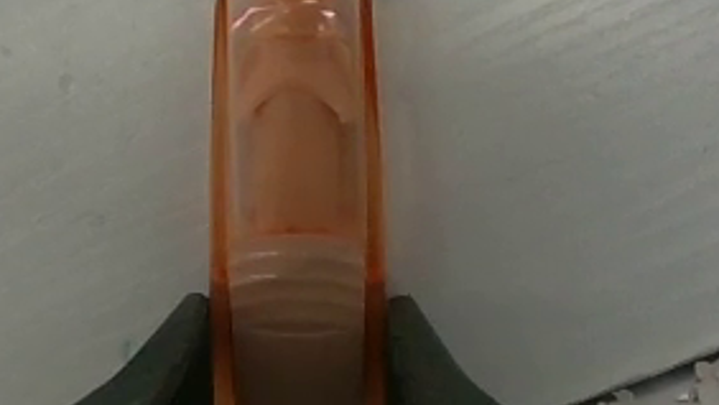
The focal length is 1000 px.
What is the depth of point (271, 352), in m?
0.139
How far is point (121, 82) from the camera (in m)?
0.140
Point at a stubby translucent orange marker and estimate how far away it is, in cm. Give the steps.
Position in the image: (299, 278)
Endpoints: (212, 239), (383, 239)
Span in the image = 383 - 212 = 171 px
Real span: about 2.4 cm
Distance = focal length * real span / span in the image = 1000 * 2.4 / 171 = 14.0 cm
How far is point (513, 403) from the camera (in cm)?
15.5
